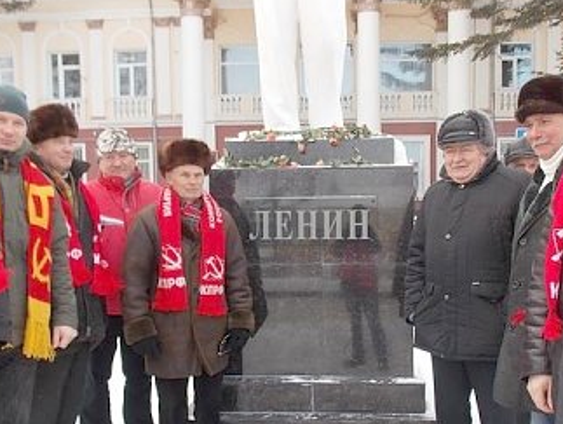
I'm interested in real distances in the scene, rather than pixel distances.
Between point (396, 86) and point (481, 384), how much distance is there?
76.0ft

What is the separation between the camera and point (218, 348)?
166 inches

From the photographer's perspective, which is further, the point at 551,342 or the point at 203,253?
the point at 203,253

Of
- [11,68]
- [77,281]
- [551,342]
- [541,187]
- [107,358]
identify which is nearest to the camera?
[551,342]

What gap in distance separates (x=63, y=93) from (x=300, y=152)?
24.5 m

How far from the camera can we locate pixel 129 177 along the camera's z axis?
5025mm

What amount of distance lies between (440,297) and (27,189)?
204 cm

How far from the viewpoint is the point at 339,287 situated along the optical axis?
4.54m

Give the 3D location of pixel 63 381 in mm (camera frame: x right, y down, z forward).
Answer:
(-1134, 880, 4008)

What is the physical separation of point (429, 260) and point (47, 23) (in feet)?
85.5

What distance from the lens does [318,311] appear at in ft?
14.9

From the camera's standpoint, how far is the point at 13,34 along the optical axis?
1093 inches

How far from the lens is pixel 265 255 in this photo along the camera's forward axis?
4.60 metres

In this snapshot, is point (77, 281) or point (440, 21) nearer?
point (77, 281)

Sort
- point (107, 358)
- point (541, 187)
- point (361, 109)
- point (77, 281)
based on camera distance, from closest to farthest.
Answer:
1. point (541, 187)
2. point (77, 281)
3. point (107, 358)
4. point (361, 109)

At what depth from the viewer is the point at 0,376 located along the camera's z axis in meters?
3.40

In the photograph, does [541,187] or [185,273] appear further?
[185,273]

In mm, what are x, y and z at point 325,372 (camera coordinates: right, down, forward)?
(258, 949, 4548)

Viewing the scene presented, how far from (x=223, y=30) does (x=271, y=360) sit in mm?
23296

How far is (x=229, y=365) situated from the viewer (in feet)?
15.0

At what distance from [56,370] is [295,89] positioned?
8.64ft

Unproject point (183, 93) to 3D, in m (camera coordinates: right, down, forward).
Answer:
(-2.96, -3.58, 23.91)

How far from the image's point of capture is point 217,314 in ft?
13.6
